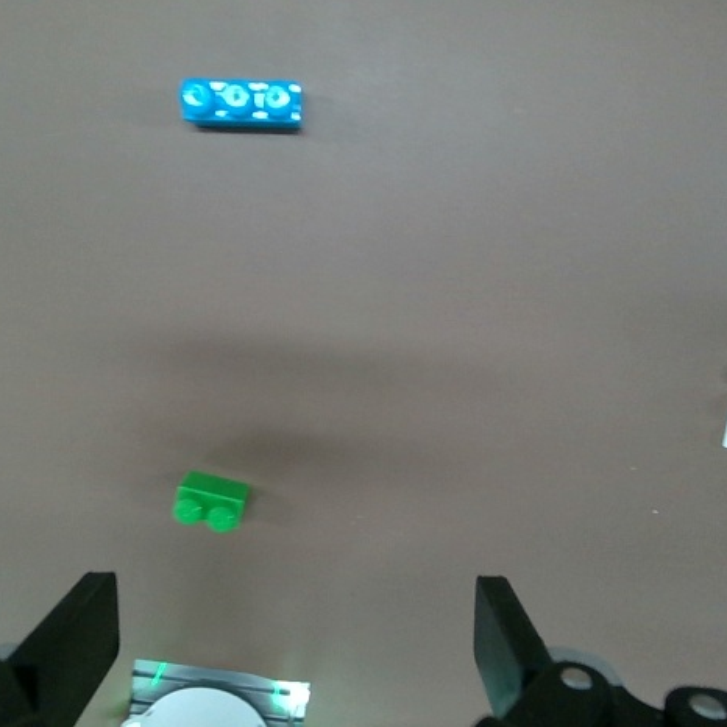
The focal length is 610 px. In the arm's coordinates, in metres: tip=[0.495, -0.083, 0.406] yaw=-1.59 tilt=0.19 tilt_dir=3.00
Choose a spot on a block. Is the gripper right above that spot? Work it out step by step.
Block: at (212, 103)
Going straight down, the gripper lands at: (336, 304)
Gap right in the image: about -0.094 m
Gap up in the image: about 0.171 m
Image right, in the arm's axes = (cos(yaw), sin(yaw)) = (cos(-1.59), sin(-1.59)) = (-0.019, -1.000)
Image up, in the arm's axes = (-sin(yaw), cos(yaw)) = (1.000, -0.019)
Move = gap right * image right + gap up * image up = -0.094 * (-0.019, -1.000) + 0.171 * (1.000, -0.019) = (0.173, 0.091) m
Goal = tip + move = (0.495, -0.083) + (0.173, 0.091) = (0.668, 0.008) m
Length of the move = sqrt(0.173^2 + 0.091^2) = 0.195 m
Lined up (within 0.02 m)? 0.195 >= 0.02, so no
